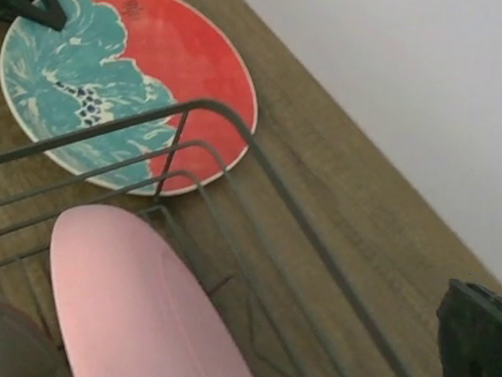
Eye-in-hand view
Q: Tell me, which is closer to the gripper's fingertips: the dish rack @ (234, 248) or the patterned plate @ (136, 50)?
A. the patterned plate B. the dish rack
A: B. the dish rack
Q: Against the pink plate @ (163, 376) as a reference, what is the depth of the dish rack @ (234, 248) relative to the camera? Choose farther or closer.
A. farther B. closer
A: A. farther
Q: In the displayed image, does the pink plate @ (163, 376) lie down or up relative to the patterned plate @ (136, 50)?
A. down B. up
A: A. down
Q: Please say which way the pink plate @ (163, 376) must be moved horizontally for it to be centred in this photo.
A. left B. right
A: B. right
